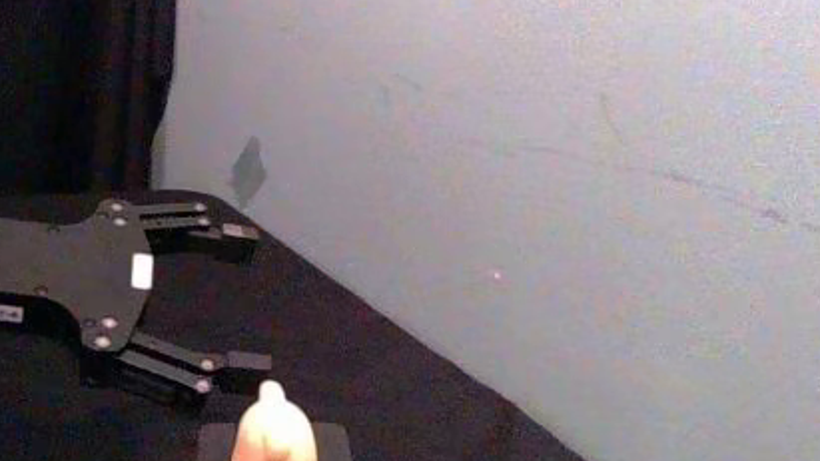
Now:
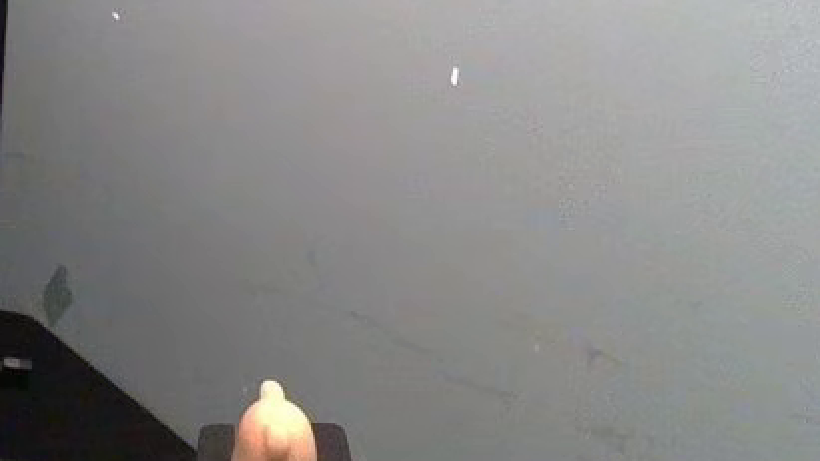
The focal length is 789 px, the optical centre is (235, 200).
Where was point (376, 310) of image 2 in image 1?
[716, 163]
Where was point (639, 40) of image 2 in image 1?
out of view
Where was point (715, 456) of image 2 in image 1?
out of view
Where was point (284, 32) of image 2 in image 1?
out of view
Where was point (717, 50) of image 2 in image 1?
out of view
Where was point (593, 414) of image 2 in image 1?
out of view
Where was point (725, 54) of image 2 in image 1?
out of view
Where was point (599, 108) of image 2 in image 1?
out of view
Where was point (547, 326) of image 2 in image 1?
out of view
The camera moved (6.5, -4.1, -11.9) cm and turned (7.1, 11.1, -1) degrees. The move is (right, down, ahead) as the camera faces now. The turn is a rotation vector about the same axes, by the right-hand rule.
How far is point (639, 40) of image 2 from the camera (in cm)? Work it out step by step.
Same point in image 1: out of view, so can't triangulate
Depth ≈ 41.8 cm
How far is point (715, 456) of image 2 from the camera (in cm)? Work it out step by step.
Same point in image 1: out of view, so can't triangulate
Depth ≈ 38.8 cm
